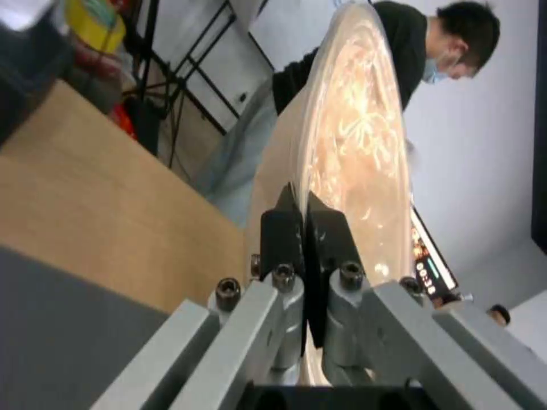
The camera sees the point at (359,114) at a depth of 19.8cm.
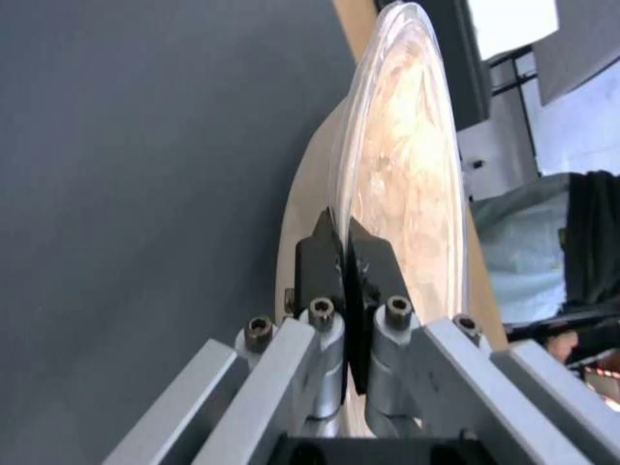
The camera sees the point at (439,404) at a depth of 7.8cm.
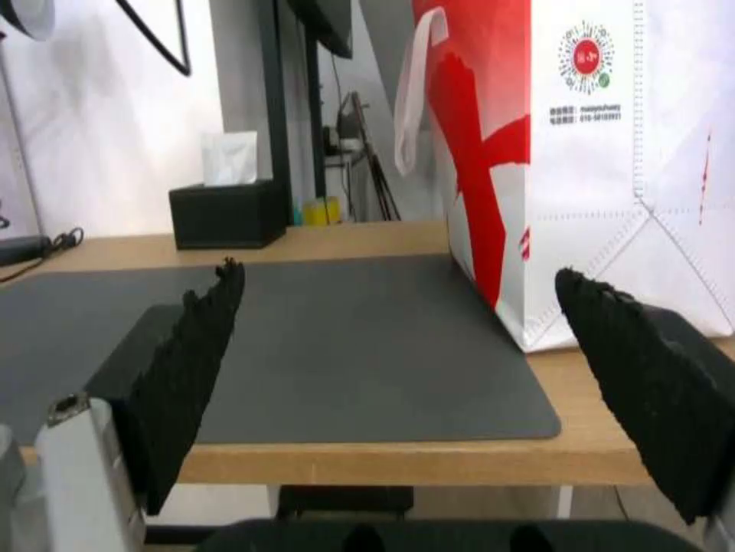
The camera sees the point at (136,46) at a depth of 87.6cm.
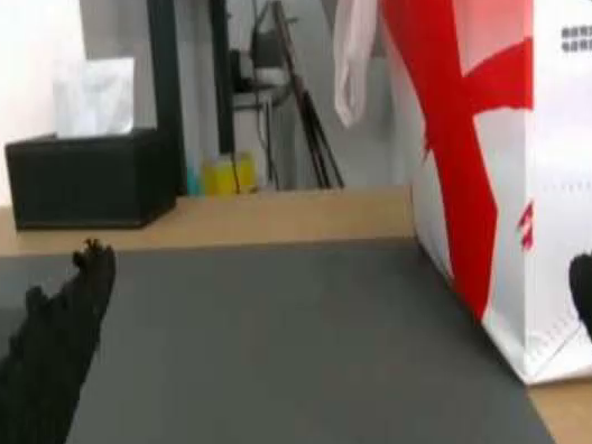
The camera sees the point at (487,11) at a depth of 34.3cm.
